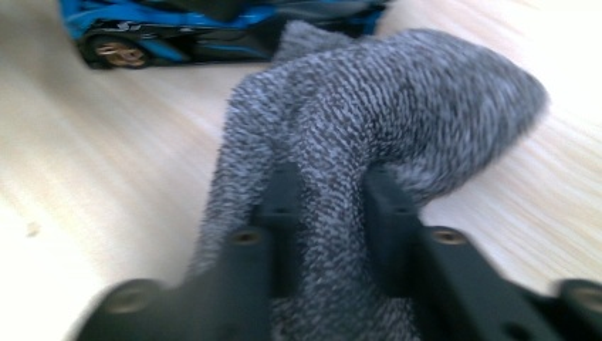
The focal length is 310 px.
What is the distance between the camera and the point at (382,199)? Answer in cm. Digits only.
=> 7.8
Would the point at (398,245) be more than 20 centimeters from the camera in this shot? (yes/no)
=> no
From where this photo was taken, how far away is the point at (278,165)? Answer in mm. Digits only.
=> 92
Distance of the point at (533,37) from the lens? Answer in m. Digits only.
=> 0.138
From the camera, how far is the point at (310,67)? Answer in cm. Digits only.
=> 9.7
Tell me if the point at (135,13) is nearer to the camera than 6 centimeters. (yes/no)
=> no
